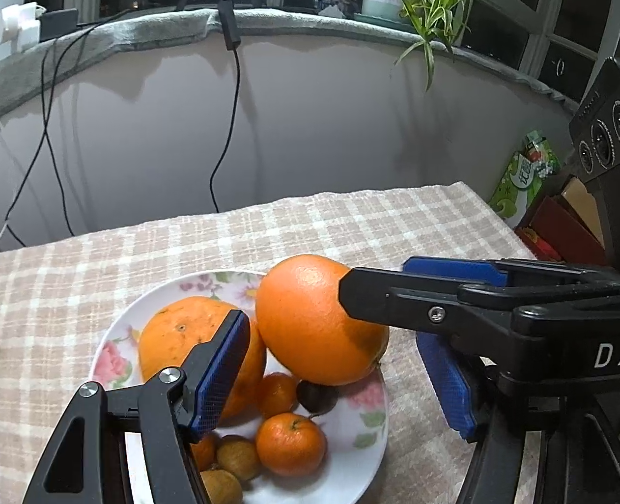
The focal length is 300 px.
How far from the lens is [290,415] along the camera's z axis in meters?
0.150

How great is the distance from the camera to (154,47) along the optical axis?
0.883 ft

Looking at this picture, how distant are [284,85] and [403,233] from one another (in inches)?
10.30

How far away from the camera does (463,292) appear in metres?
0.079

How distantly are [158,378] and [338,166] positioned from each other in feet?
1.599

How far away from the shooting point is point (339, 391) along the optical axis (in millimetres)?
174

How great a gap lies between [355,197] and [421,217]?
8.4cm

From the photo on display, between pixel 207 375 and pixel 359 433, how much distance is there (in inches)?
4.44

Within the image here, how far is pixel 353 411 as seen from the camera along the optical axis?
16.2 cm

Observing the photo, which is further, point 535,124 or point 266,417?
point 535,124

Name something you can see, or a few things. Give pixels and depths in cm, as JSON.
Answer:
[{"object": "green carton", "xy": [527, 174], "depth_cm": 61.5}, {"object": "floral plate", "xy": [369, 459], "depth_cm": 13.5}, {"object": "dark round fruit", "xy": [316, 395], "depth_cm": 16.3}, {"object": "worktop", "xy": [350, 223], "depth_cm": 32.0}]

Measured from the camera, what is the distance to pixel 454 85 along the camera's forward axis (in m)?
0.454

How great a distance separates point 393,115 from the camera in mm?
471

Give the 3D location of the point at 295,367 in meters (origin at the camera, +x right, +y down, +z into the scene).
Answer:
(-0.008, 0.058, 0.143)

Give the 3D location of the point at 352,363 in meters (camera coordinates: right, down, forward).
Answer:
(0.019, 0.053, 0.135)

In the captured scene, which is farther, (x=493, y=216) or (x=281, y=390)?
(x=493, y=216)

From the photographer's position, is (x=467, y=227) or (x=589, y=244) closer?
(x=467, y=227)

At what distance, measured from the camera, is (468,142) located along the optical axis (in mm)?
573
